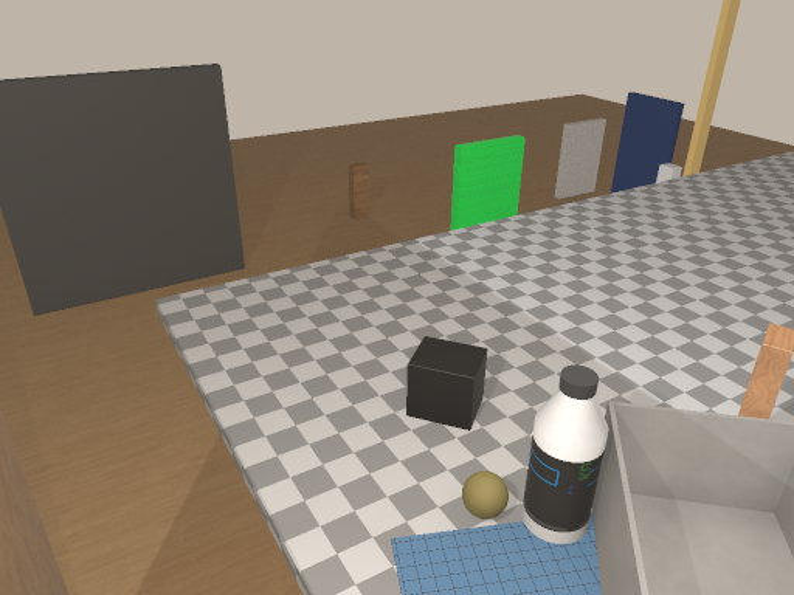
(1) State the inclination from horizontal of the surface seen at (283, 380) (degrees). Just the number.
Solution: 0
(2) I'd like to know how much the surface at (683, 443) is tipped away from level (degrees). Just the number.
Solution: 90
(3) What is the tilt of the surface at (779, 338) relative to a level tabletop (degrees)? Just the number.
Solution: 1
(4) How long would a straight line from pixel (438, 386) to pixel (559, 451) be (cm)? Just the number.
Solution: 19.3
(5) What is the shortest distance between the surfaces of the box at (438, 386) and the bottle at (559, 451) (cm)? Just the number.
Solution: 11.0
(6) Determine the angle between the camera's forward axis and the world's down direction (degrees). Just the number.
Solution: 61
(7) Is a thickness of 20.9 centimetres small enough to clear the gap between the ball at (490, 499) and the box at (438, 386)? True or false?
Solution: false
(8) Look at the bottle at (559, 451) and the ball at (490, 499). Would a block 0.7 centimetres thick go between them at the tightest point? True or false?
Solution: true
